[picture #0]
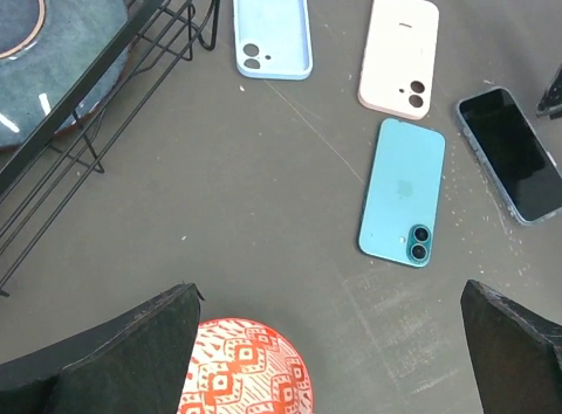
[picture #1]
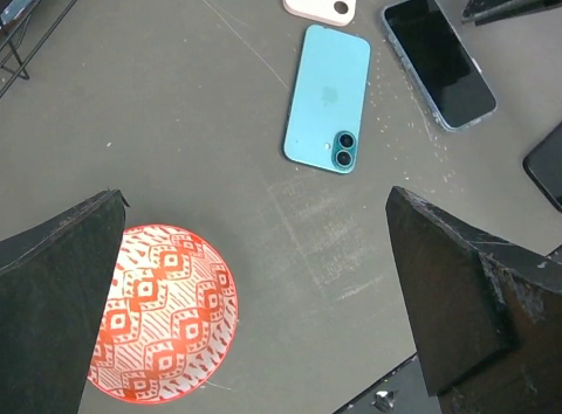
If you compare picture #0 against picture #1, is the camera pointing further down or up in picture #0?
Up.
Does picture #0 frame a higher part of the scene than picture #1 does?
Yes.
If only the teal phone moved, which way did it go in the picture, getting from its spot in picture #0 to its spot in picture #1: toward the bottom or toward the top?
Toward the top.
